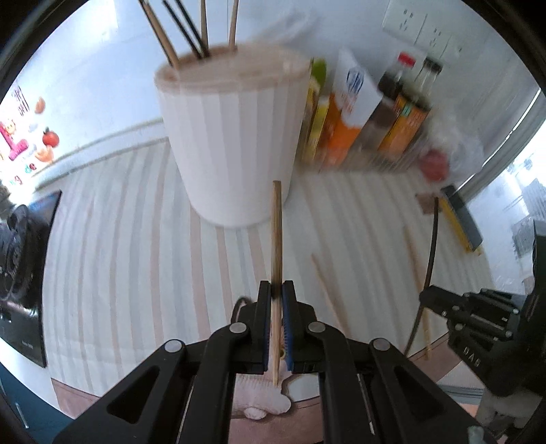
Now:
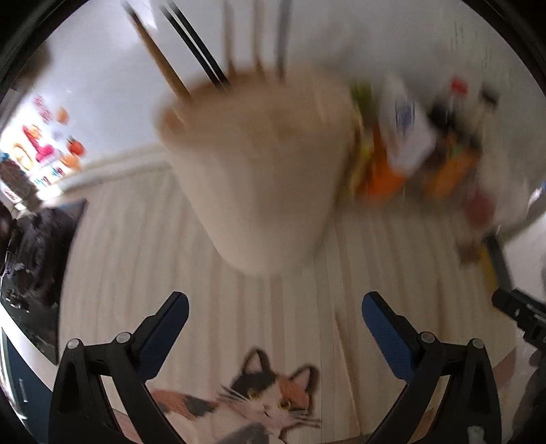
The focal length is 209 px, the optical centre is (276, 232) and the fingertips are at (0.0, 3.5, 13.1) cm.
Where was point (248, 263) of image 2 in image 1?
[225, 214]
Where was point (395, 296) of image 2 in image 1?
[366, 240]
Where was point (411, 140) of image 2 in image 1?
[362, 99]
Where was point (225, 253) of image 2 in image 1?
[203, 209]
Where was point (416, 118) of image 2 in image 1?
[365, 81]
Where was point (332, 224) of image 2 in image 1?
[297, 180]
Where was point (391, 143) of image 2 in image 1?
[345, 103]
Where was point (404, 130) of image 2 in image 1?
[356, 91]
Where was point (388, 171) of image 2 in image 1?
[343, 126]
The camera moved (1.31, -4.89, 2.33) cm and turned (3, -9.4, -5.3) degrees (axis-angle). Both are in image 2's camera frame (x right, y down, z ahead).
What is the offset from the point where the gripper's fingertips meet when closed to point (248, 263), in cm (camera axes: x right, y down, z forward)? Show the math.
Match in image 1: (225, 214)
Lens distortion: small
Without the rotation = (225, 214) rotated by (-3, 9.4, 5.3) degrees = (262, 222)
Shift in y = 222 - 263 = -41 px
Pixels from centre = 222 - 232 = -10 px
Depth = (focal length × move down - pixels from centre × move ahead) / shift = (209 × (-4.89) - (-10) × 2.33) / (-41) = (-1022.01 - (-23.3)) / (-41) = -998.71 / (-41) = 24.4 cm
Right of the camera = (x - centre x) × depth / focal length = (248 - 276) × 24.4 / 209 = -3.3 cm
Down from the camera = (y - centre y) × depth / focal length = (263 - 232) × 24.4 / 209 = 3.6 cm
Offset = (right, down, depth) - fingertips = (-3.3, 3.6, 24.4) - (0.0, 3.5, 13.1) = (-3.3, 0.1, 11.3) cm
Would the fingertips close on that exact spot? no
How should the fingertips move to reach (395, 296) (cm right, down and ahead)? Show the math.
Match in image 1: (366, 240)
Lens distortion: too large to triangulate
Estimated depth ≈ 24.0 cm
Right of the camera ≈ 16.0 cm
Down from the camera ≈ 8.6 cm
Offset = (right, down, depth) - fingertips = (16.0, 8.6, 24.0) - (0.0, 3.5, 13.1) = (16.0, 5.1, 10.9) cm
Would the fingertips close on that exact spot? no
